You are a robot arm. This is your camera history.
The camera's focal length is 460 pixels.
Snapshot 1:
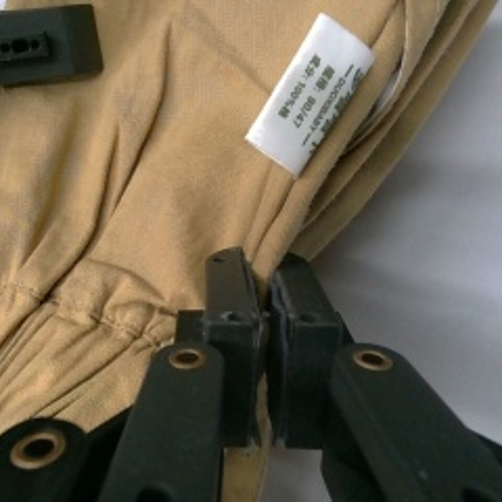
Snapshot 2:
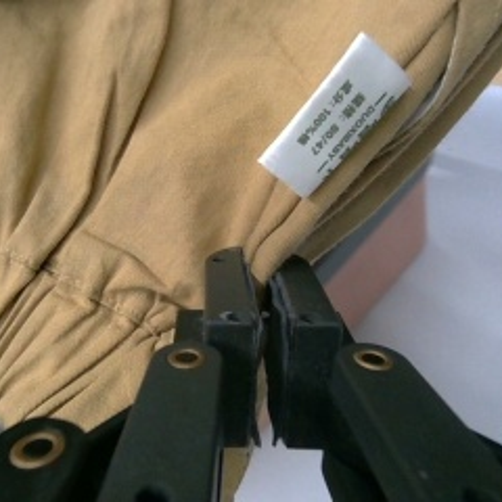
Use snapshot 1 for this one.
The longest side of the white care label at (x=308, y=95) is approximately 0.03 m.
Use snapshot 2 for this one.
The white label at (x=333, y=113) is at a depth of 0.09 m.
